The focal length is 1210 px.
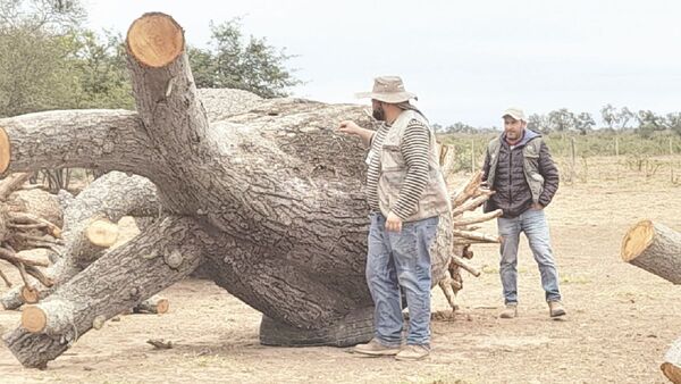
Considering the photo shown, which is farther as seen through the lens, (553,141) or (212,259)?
(553,141)

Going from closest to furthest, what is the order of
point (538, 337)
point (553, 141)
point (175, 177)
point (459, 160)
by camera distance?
point (175, 177), point (538, 337), point (459, 160), point (553, 141)

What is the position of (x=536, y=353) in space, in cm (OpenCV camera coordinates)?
(142, 117, 876)

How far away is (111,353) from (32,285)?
88.9 inches

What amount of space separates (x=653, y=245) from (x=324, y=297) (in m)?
2.71

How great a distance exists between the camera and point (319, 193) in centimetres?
877

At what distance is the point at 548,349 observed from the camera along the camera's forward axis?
29.4 ft

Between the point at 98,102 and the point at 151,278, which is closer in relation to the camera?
the point at 151,278

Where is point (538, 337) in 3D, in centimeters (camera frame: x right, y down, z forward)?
(157, 115, 958)

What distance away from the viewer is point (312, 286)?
9.02 meters

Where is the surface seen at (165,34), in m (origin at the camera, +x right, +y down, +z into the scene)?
(-1.01, -0.91, 6.99)

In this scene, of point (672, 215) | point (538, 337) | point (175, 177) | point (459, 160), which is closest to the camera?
point (175, 177)

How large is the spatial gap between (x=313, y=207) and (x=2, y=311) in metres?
4.37

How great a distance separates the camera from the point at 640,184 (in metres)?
30.0

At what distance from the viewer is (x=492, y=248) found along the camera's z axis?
18703mm

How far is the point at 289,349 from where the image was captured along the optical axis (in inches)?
357

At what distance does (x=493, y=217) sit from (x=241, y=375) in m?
3.65

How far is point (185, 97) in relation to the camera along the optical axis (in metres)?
7.44

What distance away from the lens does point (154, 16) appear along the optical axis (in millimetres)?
6922

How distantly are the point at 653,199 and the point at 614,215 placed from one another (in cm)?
272

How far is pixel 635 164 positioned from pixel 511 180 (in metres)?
27.5

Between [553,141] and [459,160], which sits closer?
[459,160]

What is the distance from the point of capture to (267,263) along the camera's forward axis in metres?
8.77
